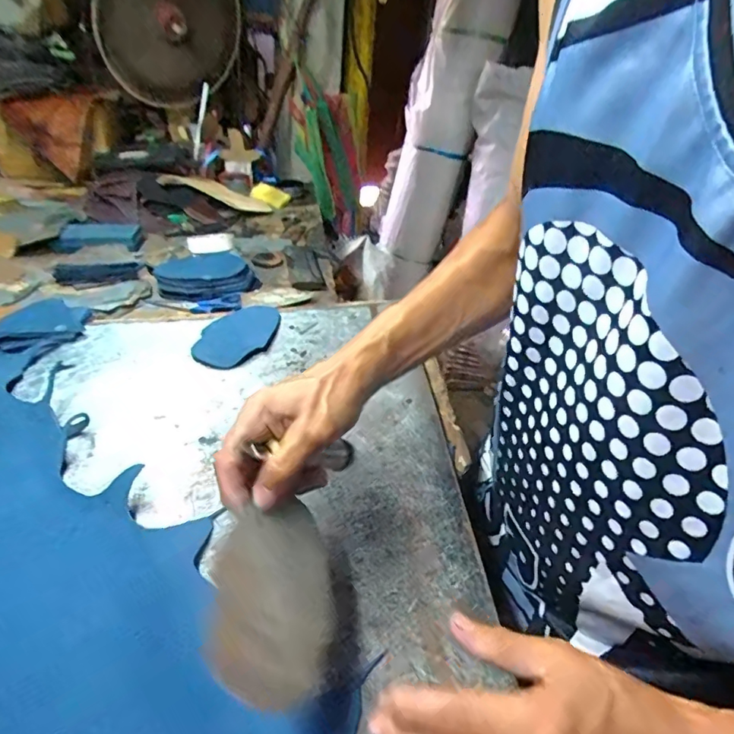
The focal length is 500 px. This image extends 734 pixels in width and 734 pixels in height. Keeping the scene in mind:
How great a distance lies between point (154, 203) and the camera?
1084 mm

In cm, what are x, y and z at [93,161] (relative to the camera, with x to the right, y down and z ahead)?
(-68.3, -51.4, 125.5)

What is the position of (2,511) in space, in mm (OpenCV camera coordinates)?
(-335, 133, 462)

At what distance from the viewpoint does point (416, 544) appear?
0.43 m

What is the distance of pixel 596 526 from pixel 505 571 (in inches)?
8.11

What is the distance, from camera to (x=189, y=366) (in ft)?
2.05

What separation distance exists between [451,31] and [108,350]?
1964 mm

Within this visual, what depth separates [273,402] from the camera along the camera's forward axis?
0.34m

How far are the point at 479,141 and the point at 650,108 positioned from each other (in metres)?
1.96

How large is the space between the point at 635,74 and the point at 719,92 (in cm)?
4.2

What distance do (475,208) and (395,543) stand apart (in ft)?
5.97

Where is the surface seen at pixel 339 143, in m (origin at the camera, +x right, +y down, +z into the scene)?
(-0.071, -0.572, 1.289)

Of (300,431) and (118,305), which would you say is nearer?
(300,431)

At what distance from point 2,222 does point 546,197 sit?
120.7cm

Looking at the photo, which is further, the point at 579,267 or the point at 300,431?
the point at 300,431

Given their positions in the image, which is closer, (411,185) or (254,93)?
(254,93)

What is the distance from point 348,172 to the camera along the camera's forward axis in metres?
1.35

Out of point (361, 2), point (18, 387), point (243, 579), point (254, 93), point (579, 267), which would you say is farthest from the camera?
point (254, 93)

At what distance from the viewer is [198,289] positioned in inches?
30.86

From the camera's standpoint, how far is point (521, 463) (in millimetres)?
355

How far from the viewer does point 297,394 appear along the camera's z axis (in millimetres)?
348

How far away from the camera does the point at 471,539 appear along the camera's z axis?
0.43 m

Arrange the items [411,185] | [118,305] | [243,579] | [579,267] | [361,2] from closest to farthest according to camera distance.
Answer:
[579,267] < [243,579] < [118,305] < [361,2] < [411,185]
